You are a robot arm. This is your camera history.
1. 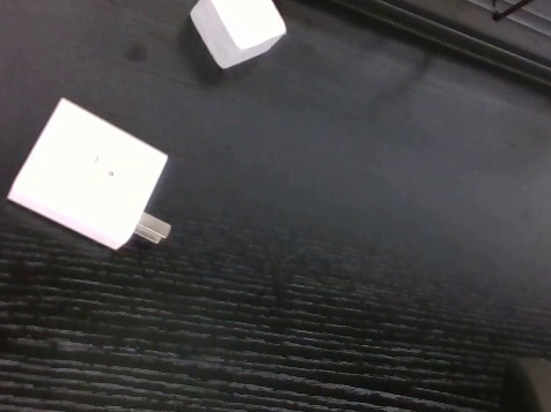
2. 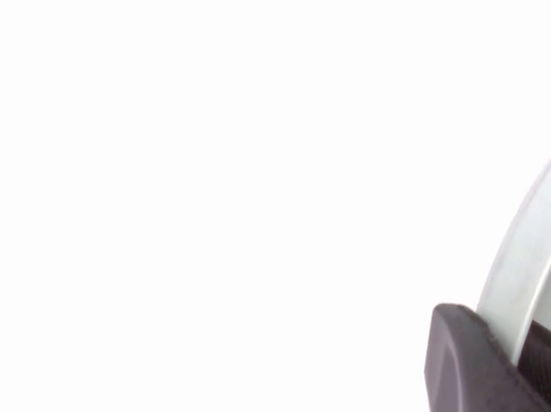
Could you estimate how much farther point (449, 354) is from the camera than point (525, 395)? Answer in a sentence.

From the viewpoint, point (449, 354) is farther than point (525, 395) by approximately 2.1 cm.

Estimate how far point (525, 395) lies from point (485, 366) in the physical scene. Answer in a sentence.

The 3D distance between point (485, 366) and point (525, 395) comes to 0.9 cm.

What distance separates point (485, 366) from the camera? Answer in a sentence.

From where the picture was taken, point (485, 366) is about 8.4 cm away.

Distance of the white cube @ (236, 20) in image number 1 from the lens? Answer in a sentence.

The distance between the camera and the white cube @ (236, 20) in image number 1 comes out to 37.9 cm.

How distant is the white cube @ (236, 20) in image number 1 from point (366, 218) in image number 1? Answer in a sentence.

The straight-line distance between point (366, 218) in image number 1 and the white cube @ (236, 20) in image number 1 is 13.6 cm.

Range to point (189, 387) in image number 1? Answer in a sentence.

The scene depth at point (189, 387) in image number 1 is 33.8 cm.

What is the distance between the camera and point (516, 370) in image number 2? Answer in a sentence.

Point (516, 370) in image number 2 appears at a camera distance of 8.4 cm.

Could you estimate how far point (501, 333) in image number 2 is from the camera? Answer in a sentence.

The depth of point (501, 333) in image number 2 is 9.9 cm.

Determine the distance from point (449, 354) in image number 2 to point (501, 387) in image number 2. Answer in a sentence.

The distance from point (449, 354) in image number 2 to point (501, 387) in image number 2 is 1.9 cm.

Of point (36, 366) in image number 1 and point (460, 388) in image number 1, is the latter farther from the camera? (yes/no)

yes

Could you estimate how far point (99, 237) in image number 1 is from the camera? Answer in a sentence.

Along the camera's viewing axis, point (99, 237) in image number 1 is 32.7 cm out.

